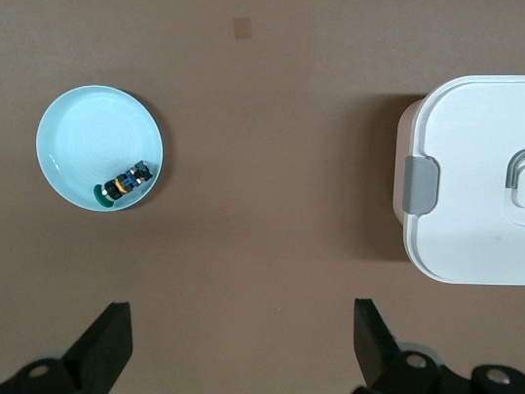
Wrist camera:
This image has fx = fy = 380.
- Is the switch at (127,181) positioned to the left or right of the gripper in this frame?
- left
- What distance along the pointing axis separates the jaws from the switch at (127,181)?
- 0.371 m
